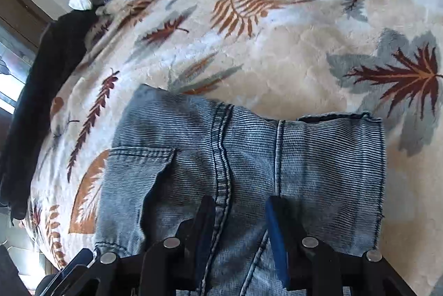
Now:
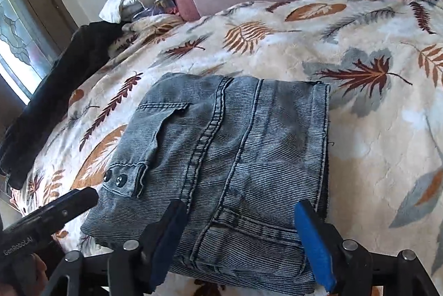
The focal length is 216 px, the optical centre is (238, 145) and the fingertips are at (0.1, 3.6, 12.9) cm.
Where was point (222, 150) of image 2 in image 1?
[237, 250]
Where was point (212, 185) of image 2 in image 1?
[225, 293]
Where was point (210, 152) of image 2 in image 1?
[220, 255]
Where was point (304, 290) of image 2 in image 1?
out of view
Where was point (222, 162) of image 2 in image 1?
[236, 263]
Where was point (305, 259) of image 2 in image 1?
out of view
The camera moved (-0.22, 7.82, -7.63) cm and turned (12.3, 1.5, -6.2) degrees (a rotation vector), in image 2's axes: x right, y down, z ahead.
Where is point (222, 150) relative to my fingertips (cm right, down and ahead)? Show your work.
In image 1: (237, 250)
Lens distortion: large, but it has little effect on this depth
Corrected for the turn = (237, 250) rotated by (-12.3, -1.5, 6.2) degrees = (215, 314)
Shift in y = 314 − 150 = 164 px
Pixels from centre = 314 − 145 = 169 px
Depth = (focal length × move down − pixels from centre × move ahead) / shift = (216 × 7.82 − 169 × (-7.63)) / 164 = (1689.12 − (-1289.47)) / 164 = 2978.59 / 164 = 18.2 cm
Right of the camera = (x − centre x) × depth / focal length = (222 − 238) × 18.2 / 216 = -1.3 cm
Down from the camera = (y − centre y) × depth / focal length = (150 − 145) × 18.2 / 216 = 0.4 cm
From the fingertips = (right, down, depth) − fingertips = (-1.3, 0.4, 18.2) − (0.1, 3.6, 12.9) = (-1.4, -3.2, 5.3) cm
Between the fingers? no
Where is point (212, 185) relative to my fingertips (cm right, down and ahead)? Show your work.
In image 1: (225, 293)
Lens distortion: too large to triangulate
Depth ≈ 15.8 cm
Right of the camera = (x − centre x) × depth / focal length = (212 − 238) × 15.8 / 216 = -1.9 cm
Down from the camera = (y − centre y) × depth / focal length = (185 − 145) × 15.8 / 216 = 2.9 cm
From the fingertips = (right, down, depth) − fingertips = (-1.9, 2.9, 15.8) − (0.1, 3.6, 12.9) = (-2.0, -0.7, 2.9) cm
Between the fingers? no
